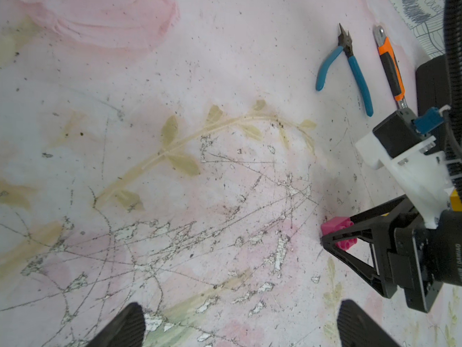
### Is the target, the pliers near (343, 38), left or right of where the fingers are?
right

### Would the jaws have to travel up or down in the wrist-cam image to be aimed directly at the pliers near (343, 38)?
up

### 20 centimetres forward along the gripper axis — would that still leave it short of the pliers near (343, 38)?
yes

